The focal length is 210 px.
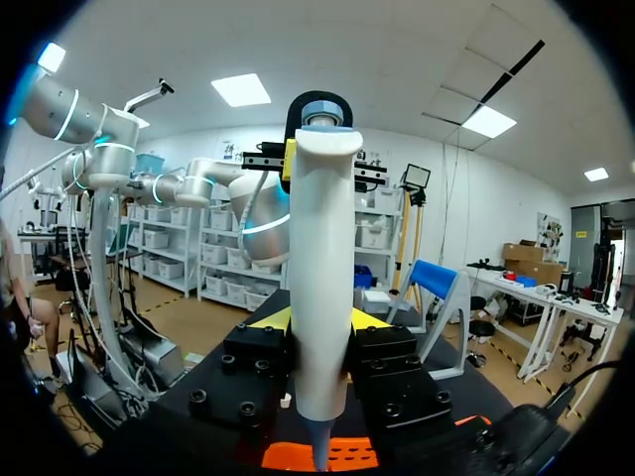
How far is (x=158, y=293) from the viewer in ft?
7.056

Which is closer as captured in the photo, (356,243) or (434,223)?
(356,243)

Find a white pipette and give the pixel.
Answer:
[322, 279]

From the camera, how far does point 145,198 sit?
0.665 meters

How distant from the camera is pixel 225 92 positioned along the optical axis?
1915mm

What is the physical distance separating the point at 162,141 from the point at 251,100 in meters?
2.474

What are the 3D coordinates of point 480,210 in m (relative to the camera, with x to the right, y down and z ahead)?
(2.463, -0.326, 2.555)

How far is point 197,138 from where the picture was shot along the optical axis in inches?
114.91

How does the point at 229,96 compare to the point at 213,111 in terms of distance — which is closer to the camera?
the point at 229,96

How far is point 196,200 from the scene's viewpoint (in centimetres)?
65.8

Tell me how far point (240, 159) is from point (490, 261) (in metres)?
4.223

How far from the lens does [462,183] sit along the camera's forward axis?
2589 millimetres

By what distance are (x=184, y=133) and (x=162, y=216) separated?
1.652 m

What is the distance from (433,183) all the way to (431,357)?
8.884 feet

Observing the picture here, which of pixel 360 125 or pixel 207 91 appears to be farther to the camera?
pixel 360 125

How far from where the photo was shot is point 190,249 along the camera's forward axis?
269.9 centimetres

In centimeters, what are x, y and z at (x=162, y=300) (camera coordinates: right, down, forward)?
(-201.4, 87.4, 196.7)

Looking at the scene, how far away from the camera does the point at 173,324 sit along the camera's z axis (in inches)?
61.04
